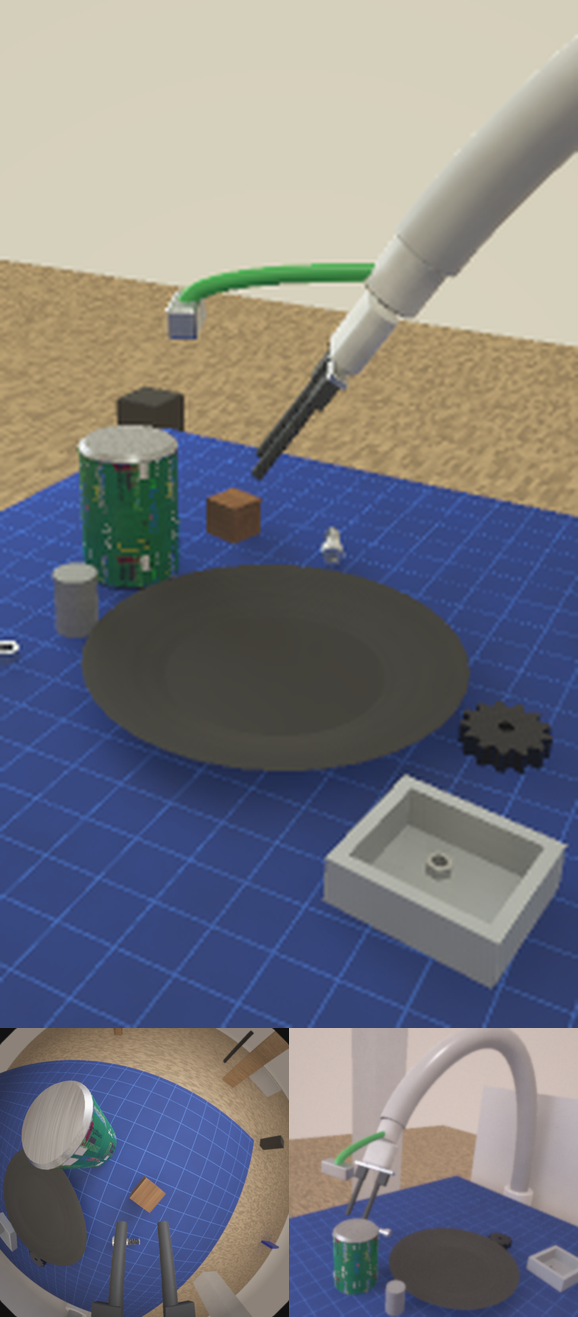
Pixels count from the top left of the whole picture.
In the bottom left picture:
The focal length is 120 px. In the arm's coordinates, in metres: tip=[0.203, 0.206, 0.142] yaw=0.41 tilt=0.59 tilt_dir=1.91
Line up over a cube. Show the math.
Cube: pixel (146, 1195)
Going straight down, the gripper lands at: (140, 1203)
Gap right in the picture ~ 0.007 m
Gap up in the picture ~ 0.022 m
Picture right, in the arm's axes = (cos(yaw), sin(yaw)) = (cos(0.41), sin(0.41)) = (0.917, 0.399)
Picture up, in the arm's axes = (-sin(yaw), cos(yaw)) = (-0.399, 0.917)
Move = gap right * picture right + gap up * picture up = 0.007 * (0.917, 0.399) + 0.022 * (-0.399, 0.917) = (-0.002, 0.023) m
Target = tip + move = (0.203, 0.206) + (-0.002, 0.023) = (0.201, 0.229) m
Distance to move = sqrt((-0.002)**2 + 0.023**2) = 0.023 m
Lined up before moving (within 0.02 m)? 0.023 >= 0.02, so no
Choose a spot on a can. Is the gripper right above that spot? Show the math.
Can: pixel (67, 1129)
Going straight down, the gripper lands at: (140, 1203)
Gap right in the picture ~ -0.050 m
Gap up in the picture ~ 0.081 m
Picture right, in the arm's axes = (cos(yaw), sin(yaw)) = (cos(0.41), sin(0.41)) = (0.917, 0.399)
Picture up, in the arm's axes = (-sin(yaw), cos(yaw)) = (-0.399, 0.917)
Move = gap right * picture right + gap up * picture up = -0.050 * (0.917, 0.399) + 0.081 * (-0.399, 0.917) = (-0.078, 0.054) m
Target = tip + move = (0.203, 0.206) + (-0.078, 0.054) = (0.125, 0.260) m
Distance to move = sqrt((-0.078)**2 + 0.054**2) = 0.095 m
Lined up (within 0.02 m)? 0.095 >= 0.02, so no
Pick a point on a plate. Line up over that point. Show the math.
Plate: pixel (44, 1212)
Going straight down, the gripper lands at: (140, 1203)
Gap right in the picture ~ -0.185 m
Gap up in the picture ~ -0.026 m
Picture right, in the arm's axes = (cos(yaw), sin(yaw)) = (cos(0.41), sin(0.41)) = (0.917, 0.399)
Picture up, in the arm's axes = (-sin(yaw), cos(yaw)) = (-0.399, 0.917)
Move = gap right * picture right + gap up * picture up = -0.185 * (0.917, 0.399) + (-0.026) * (-0.399, 0.917) = (-0.159, -0.098) m
Target = tip + move = (0.203, 0.206) + (-0.159, -0.098) = (0.044, 0.108) m
Distance to move = sqrt((-0.159)**2 + (-0.098)**2) = 0.187 m
Lined up before moving (within 0.02 m)? 0.187 >= 0.02, so no
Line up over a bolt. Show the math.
Bolt: pixel (129, 1241)
Going straight down, the gripper lands at: (140, 1203)
Gap right in the picture ~ -0.019 m
Gap up in the picture ~ -0.061 m
Picture right, in the arm's axes = (cos(yaw), sin(yaw)) = (cos(0.41), sin(0.41)) = (0.917, 0.399)
Picture up, in the arm's axes = (-sin(yaw), cos(yaw)) = (-0.399, 0.917)
Move = gap right * picture right + gap up * picture up = -0.019 * (0.917, 0.399) + (-0.061) * (-0.399, 0.917) = (0.007, -0.064) m
Target = tip + move = (0.203, 0.206) + (0.007, -0.064) = (0.210, 0.142) m
Distance to move = sqrt(0.007**2 + (-0.064)**2) = 0.064 m
Lined up before moving (within 0.02 m)? 0.064 >= 0.02, so no
